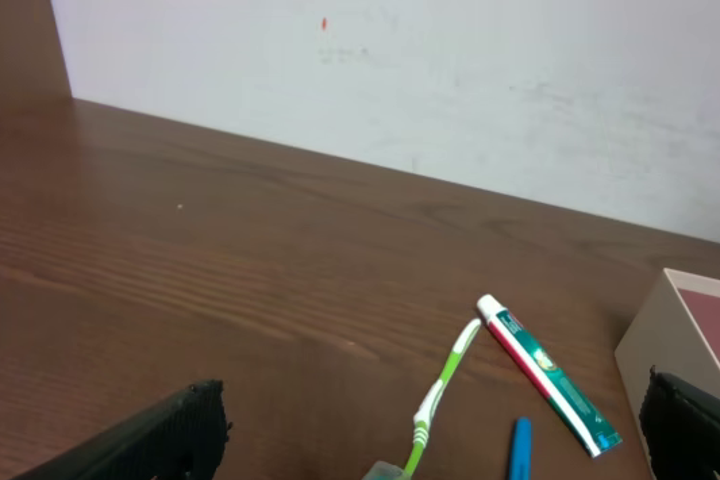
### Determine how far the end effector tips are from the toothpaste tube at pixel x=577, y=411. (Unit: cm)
24.2

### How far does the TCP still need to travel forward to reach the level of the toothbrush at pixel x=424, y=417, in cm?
13.0

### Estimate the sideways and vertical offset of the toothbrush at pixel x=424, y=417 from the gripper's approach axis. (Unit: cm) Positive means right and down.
[-0.1, 14.8]

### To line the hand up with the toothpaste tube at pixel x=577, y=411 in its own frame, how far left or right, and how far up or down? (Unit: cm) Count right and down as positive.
[10.4, 16.2]

